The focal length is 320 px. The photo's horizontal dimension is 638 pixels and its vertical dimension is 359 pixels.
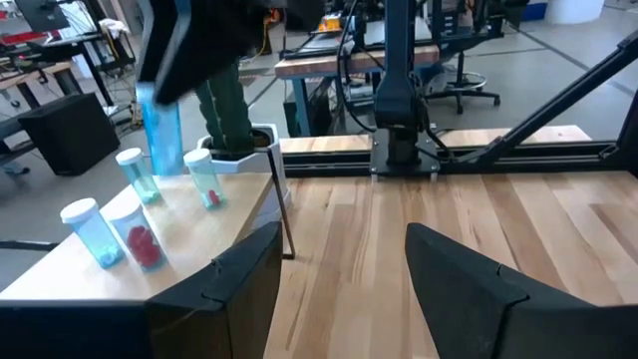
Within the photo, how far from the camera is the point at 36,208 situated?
7.876 ft

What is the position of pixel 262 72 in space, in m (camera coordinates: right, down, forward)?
(-0.843, -1.585, 4.653)

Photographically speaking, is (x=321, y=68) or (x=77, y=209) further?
(x=321, y=68)

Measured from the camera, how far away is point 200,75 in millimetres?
229

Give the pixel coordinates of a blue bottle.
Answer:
(160, 128)

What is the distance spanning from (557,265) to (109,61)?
17.898 feet

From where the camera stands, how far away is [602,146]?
21.93 inches

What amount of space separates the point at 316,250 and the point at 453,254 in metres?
0.404

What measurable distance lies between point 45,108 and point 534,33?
5.665 meters

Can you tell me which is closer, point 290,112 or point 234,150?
point 234,150

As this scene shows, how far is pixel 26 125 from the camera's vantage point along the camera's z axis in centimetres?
257.2

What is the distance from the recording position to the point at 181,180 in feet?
1.340

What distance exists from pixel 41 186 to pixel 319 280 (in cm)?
327.7

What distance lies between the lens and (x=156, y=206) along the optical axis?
0.362m

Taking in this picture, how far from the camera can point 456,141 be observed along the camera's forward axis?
0.681 metres

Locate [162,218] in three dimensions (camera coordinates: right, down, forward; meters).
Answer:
(-0.168, 0.039, 0.341)

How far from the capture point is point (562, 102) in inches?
19.17

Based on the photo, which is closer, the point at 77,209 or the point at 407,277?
the point at 77,209
